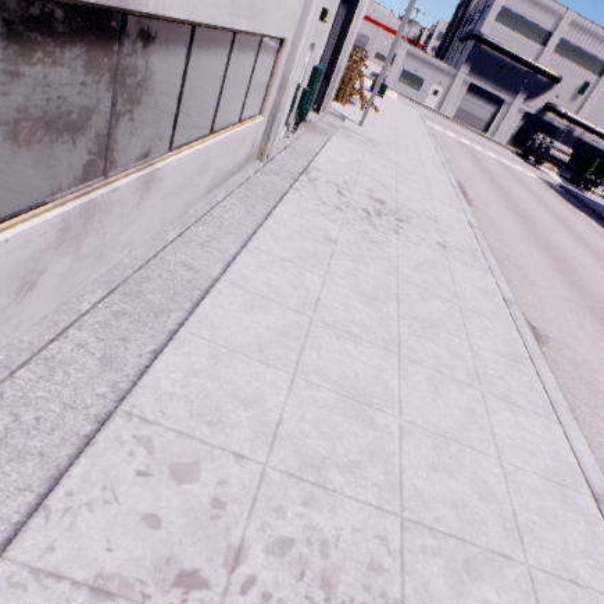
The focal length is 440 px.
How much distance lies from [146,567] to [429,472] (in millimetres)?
2675

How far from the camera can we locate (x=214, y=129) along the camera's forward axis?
24.1 feet

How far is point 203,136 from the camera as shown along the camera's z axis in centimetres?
691

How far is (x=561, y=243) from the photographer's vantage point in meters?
18.7

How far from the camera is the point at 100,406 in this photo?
3695 millimetres

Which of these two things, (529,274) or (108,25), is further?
(529,274)

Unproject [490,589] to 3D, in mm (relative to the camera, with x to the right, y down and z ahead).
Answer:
(1527, 2328, 3292)

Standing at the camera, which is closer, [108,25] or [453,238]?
[108,25]

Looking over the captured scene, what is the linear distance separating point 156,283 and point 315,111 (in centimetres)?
1617

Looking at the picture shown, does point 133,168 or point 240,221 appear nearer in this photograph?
point 133,168

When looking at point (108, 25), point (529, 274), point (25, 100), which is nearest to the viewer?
point (25, 100)

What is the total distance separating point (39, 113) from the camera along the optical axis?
341cm

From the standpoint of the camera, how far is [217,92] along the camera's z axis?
682 cm

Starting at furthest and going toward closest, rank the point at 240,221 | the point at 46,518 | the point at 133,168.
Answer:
the point at 240,221
the point at 133,168
the point at 46,518

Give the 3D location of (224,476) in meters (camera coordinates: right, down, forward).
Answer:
(-0.59, 1.36, 3.35)

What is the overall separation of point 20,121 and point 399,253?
6.95 m

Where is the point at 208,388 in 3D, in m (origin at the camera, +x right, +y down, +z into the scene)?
(-0.84, 0.81, 4.08)

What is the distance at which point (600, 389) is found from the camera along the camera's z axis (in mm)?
7918

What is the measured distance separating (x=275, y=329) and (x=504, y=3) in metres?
64.5

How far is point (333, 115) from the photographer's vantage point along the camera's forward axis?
21.3 m

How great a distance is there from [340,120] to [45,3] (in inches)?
772

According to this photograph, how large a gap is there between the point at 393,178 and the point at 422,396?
10.9m

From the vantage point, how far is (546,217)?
2318cm
